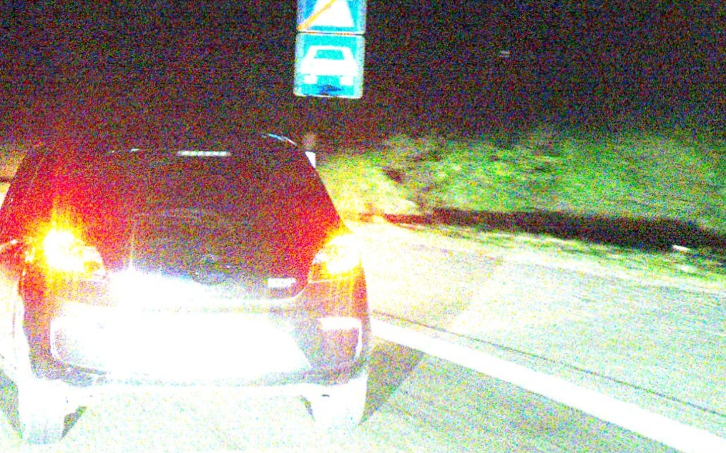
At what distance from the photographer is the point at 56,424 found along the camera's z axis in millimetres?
10639

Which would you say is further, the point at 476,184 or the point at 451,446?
the point at 476,184

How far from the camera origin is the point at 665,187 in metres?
41.6

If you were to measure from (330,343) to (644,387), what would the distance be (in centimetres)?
352

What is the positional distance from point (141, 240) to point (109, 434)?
0.99 m

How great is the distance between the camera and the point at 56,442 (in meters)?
10.5

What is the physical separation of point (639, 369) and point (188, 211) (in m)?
4.59

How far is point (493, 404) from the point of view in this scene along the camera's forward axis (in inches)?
505

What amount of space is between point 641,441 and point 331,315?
1884 mm

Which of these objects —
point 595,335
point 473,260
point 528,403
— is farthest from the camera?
point 473,260

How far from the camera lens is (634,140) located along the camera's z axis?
41072mm

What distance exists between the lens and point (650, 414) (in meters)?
12.3

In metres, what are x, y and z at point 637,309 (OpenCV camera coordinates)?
(2.01, 0.60, 18.01)

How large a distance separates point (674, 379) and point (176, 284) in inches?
176

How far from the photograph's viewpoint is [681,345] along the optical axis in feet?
51.6

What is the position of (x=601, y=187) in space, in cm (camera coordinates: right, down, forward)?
(397, -65, 4090)

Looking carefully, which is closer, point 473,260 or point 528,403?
point 528,403

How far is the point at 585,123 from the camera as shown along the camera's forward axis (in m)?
41.4

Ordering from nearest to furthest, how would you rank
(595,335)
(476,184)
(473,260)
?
(595,335) < (473,260) < (476,184)

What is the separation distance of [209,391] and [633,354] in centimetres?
555

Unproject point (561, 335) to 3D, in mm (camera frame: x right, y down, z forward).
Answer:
(1313, 716, 16306)

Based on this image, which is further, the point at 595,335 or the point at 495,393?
the point at 595,335

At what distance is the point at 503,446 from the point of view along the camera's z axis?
436 inches
